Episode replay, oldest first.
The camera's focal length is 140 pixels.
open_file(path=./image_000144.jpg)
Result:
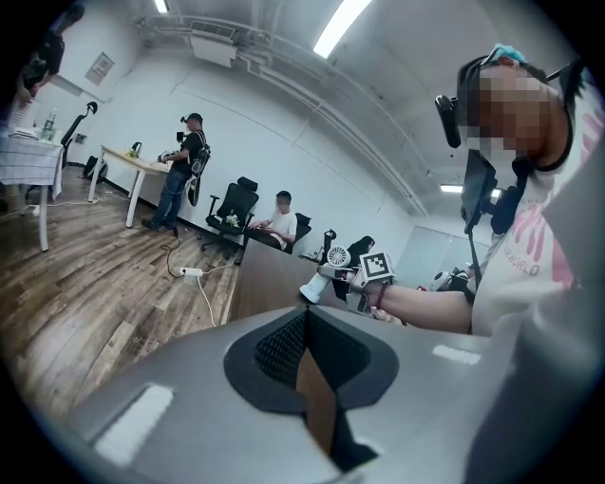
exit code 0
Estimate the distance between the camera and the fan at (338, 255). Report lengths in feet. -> 1.3
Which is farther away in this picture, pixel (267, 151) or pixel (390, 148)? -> pixel (390, 148)
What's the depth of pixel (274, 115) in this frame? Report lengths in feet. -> 6.5
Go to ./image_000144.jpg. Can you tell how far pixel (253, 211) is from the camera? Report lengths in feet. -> 7.7
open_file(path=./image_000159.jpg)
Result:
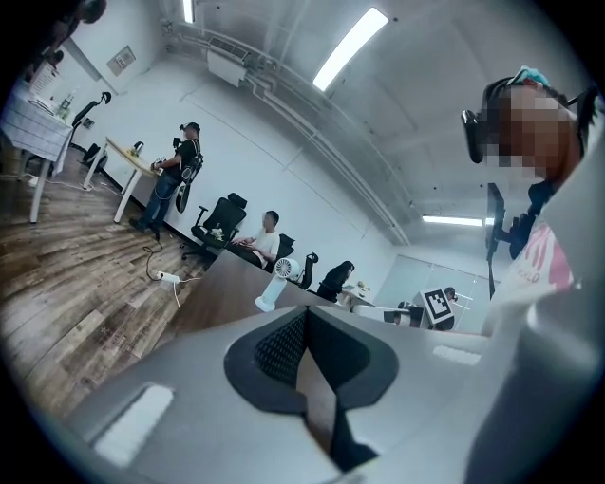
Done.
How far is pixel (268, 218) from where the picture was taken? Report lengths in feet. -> 6.1
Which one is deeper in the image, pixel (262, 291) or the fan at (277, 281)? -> pixel (262, 291)
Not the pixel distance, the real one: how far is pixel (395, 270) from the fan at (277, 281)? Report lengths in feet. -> 13.6
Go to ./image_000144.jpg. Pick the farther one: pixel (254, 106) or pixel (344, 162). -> pixel (344, 162)
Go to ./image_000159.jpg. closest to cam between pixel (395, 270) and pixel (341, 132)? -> pixel (341, 132)
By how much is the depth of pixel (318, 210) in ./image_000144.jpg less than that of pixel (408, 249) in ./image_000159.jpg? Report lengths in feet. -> 2.7
